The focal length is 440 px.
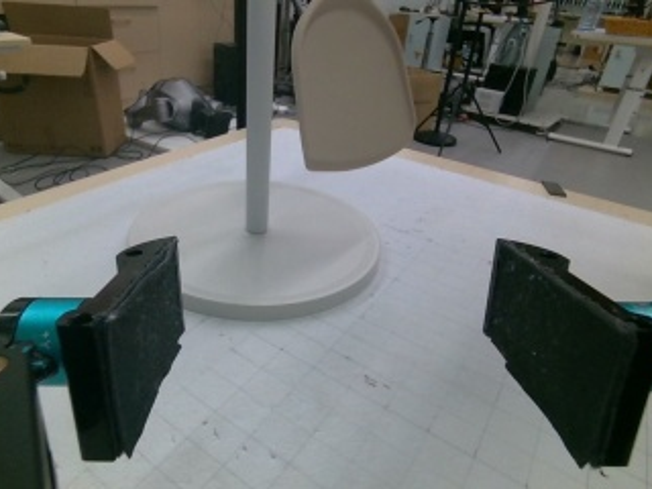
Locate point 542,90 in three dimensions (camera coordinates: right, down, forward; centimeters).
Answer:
(191.7, -136.7, 406.4)

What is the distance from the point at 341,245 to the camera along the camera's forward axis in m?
0.366

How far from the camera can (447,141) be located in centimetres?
300.4

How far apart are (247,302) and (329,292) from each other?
0.057m

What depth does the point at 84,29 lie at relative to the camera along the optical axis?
1.925 m

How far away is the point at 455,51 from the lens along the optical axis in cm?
339.2

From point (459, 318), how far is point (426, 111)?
2946mm

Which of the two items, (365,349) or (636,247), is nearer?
(365,349)

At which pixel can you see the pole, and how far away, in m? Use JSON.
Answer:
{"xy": [259, 113], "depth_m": 0.312}

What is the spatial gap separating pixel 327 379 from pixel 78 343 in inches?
7.93

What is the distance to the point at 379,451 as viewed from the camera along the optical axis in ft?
0.713

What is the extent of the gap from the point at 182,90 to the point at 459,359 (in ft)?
7.746

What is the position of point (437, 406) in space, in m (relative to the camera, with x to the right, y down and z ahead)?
(0.060, 0.089, 0.246)

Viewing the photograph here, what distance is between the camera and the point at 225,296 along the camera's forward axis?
28.8 cm

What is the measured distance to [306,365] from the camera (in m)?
0.259

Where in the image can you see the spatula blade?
(351, 86)

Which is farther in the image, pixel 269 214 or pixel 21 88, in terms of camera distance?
pixel 21 88

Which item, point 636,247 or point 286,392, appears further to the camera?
point 636,247

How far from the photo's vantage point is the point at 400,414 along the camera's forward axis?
23.8 centimetres
